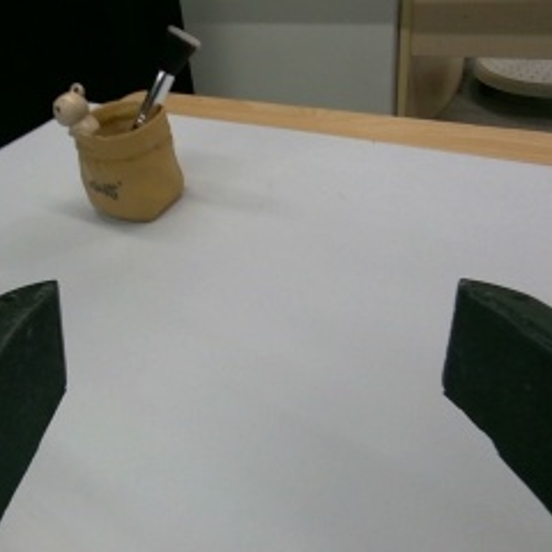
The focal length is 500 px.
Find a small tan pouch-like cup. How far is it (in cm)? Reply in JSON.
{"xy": [132, 175], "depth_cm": 38.1}
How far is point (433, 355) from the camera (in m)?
0.258
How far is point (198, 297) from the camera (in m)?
0.325
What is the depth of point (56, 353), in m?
0.092
